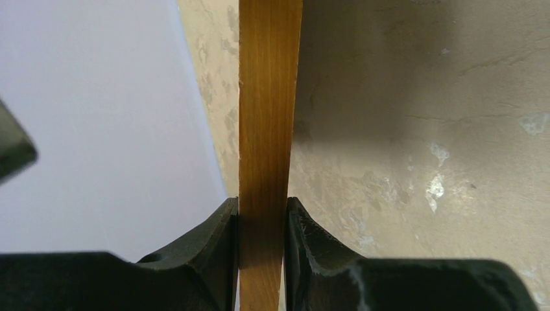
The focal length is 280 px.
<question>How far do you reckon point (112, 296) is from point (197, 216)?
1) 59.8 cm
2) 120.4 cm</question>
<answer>1</answer>
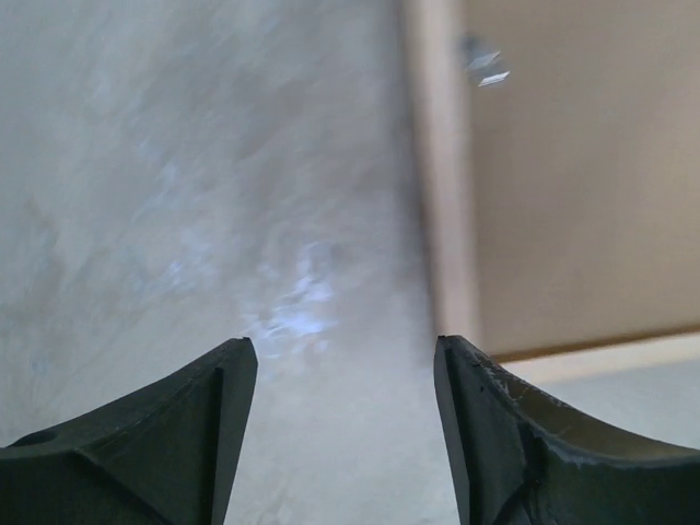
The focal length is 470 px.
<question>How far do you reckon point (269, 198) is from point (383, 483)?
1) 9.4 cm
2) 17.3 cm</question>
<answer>2</answer>
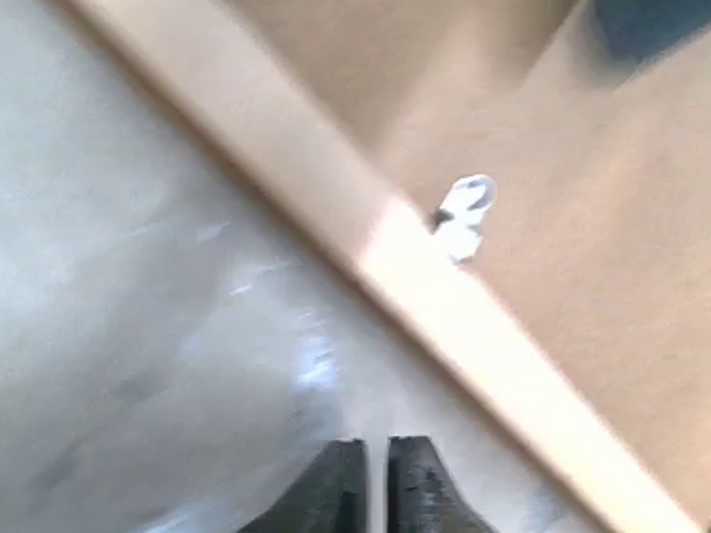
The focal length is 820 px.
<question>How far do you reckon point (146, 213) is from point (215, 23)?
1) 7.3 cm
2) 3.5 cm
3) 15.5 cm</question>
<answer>2</answer>
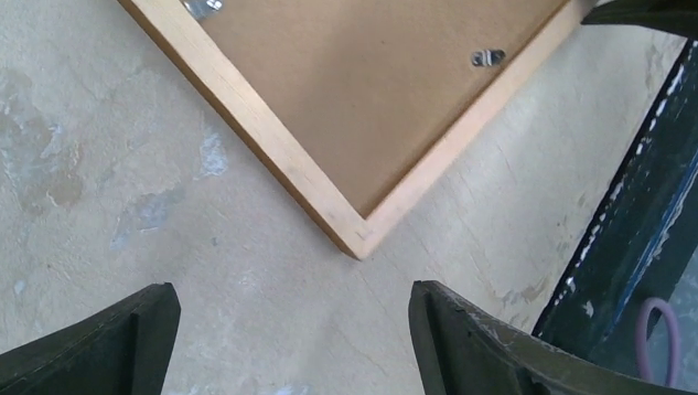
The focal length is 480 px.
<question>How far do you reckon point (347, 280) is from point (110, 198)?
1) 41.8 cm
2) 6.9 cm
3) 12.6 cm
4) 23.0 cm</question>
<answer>3</answer>
